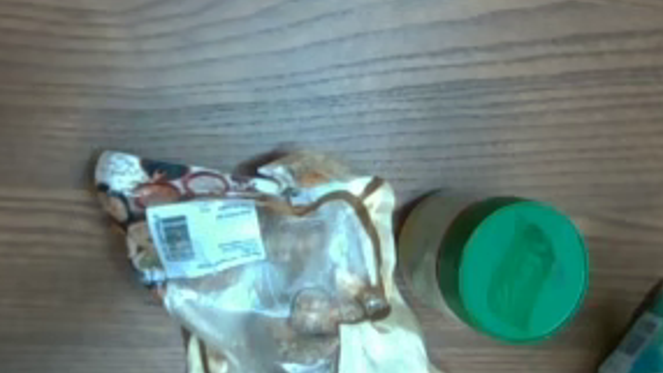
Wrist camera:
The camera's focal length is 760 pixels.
which one's actually smaller, the white barcode label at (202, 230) or the jar lid? Return JSON.
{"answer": "white barcode label"}

Pick the white barcode label as your reference: is the jar lid to the left or to the right in the frame? Return JSON.
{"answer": "right"}

